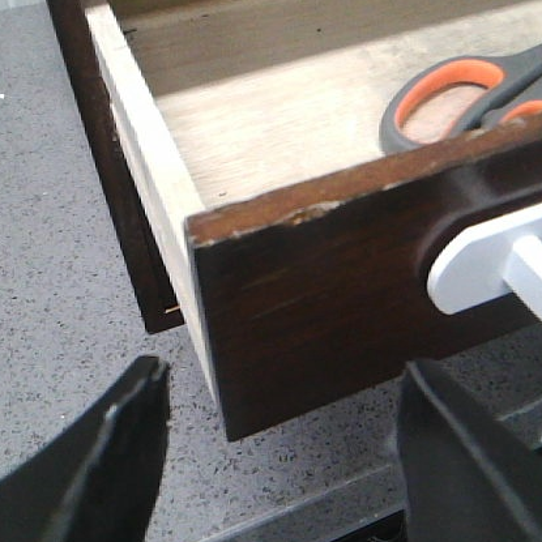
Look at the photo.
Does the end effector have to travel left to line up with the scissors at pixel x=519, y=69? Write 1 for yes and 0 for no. 0
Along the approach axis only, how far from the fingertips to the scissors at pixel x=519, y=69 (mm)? 190 millimetres
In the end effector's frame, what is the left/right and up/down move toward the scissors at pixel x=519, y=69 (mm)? right by 106 millimetres and up by 34 millimetres
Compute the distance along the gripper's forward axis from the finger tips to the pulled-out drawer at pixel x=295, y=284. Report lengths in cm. 2.8 centimetres
